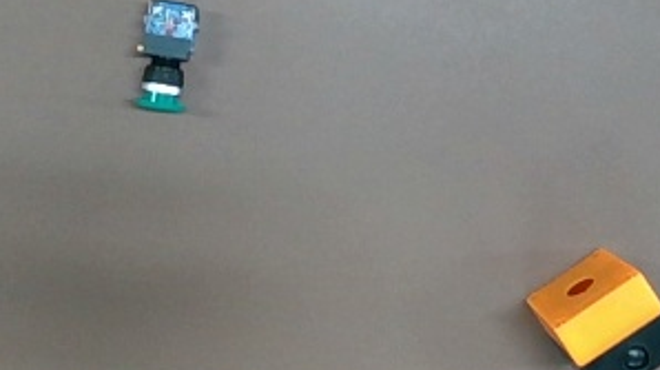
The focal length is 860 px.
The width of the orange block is 7.6 cm.
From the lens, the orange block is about 58.8 cm away.
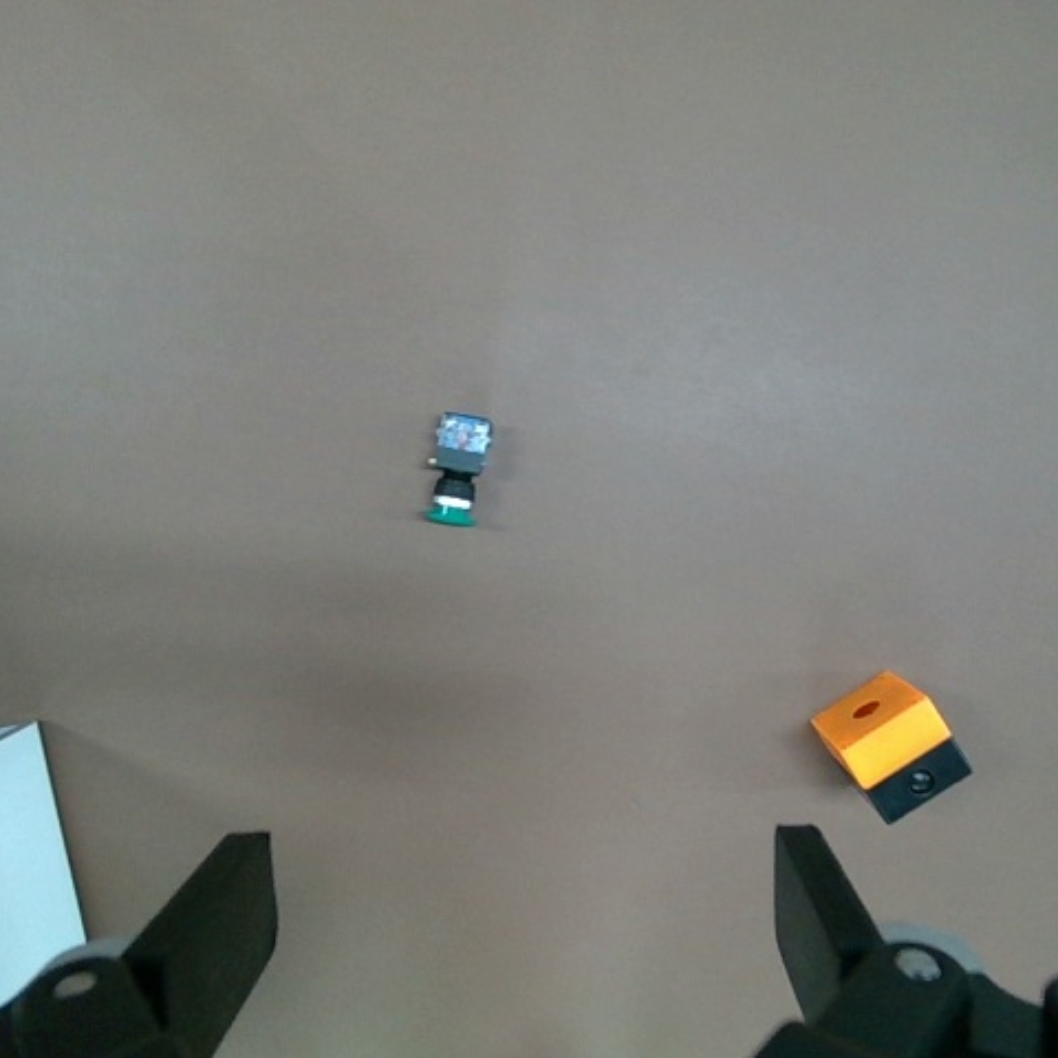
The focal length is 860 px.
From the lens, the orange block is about 58.8 cm away.
